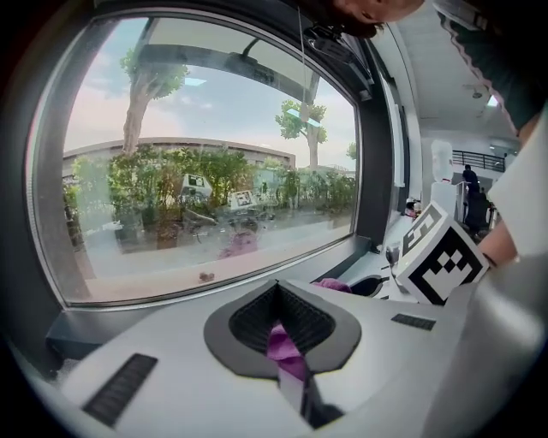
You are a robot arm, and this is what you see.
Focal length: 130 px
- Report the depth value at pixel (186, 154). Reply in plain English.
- It's 165 mm away.
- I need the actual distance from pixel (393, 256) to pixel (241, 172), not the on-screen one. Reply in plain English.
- Around 252 mm, point to point.
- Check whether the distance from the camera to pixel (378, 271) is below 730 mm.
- yes
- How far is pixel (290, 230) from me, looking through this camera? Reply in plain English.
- Depth: 311 mm.
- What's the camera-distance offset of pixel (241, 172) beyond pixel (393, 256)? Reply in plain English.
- 115 mm behind.
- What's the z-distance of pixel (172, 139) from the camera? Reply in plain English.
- Close to 148 mm.
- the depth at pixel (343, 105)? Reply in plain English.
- 371 mm, roughly.
